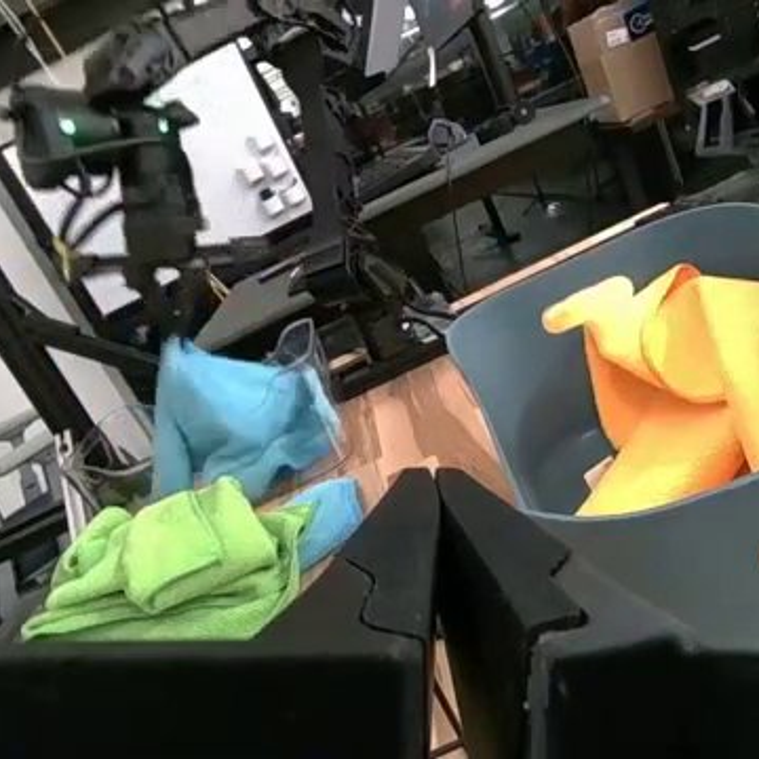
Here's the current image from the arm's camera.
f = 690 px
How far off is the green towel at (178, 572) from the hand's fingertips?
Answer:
Around 37.3 centimeters
